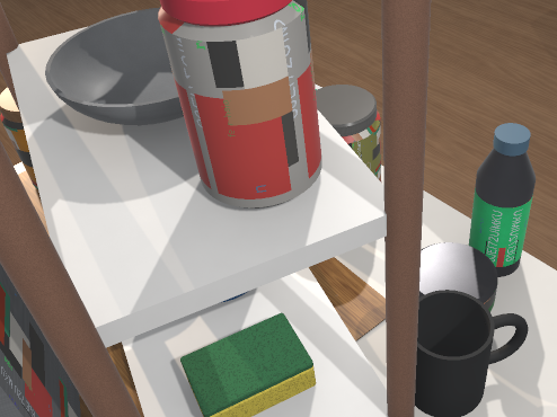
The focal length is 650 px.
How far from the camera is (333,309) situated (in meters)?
0.604

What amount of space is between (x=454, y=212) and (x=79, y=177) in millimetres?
424

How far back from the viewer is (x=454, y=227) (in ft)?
2.259

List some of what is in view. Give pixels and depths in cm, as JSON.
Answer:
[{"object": "bottle", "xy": [503, 198], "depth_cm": 56.3}, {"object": "sponge", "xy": [248, 372], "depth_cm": 52.5}, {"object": "mug", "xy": [456, 336], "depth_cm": 55.2}, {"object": "jar", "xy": [242, 69], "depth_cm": 31.7}]

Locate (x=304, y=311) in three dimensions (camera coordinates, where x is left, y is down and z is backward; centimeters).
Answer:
(-2.5, 9.6, -60.6)

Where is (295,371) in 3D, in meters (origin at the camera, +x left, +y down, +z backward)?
(-0.014, 0.130, -0.521)

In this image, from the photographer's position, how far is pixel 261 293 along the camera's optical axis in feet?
2.066

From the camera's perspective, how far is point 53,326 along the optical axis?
30.8 cm

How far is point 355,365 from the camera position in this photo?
555 mm

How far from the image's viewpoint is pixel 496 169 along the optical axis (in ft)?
1.827

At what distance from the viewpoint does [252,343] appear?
1.792 ft

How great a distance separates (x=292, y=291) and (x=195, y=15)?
1.202ft

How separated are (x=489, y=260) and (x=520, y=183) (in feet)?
0.285

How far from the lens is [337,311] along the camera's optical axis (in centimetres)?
62.3

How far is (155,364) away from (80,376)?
0.255 metres
